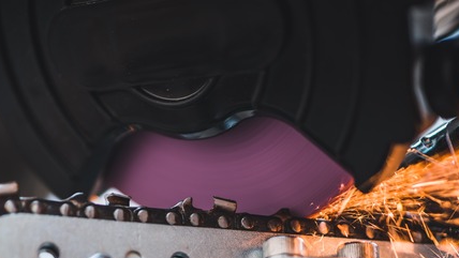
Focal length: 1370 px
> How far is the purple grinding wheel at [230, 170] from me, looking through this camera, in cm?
Approximately 51 centimeters.
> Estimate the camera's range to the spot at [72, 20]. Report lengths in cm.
Approximately 49 centimeters.
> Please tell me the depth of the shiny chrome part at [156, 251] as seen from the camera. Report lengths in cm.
Approximately 47 centimeters.
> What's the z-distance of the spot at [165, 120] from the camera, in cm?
Approximately 49 centimeters.
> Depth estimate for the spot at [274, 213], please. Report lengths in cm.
Approximately 51 centimeters.
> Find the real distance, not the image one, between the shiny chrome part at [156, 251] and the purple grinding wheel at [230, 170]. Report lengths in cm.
Approximately 6 centimeters.
